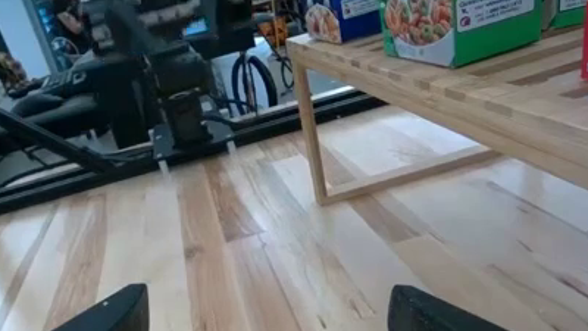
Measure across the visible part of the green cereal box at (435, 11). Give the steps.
Actual span ≈ 8.0 cm
Opposite edges: (379, 11), (540, 11)
Span in pixels = 540 - 379 = 161 px
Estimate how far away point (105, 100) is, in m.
1.054
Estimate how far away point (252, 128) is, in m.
0.747
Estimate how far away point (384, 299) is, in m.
0.355
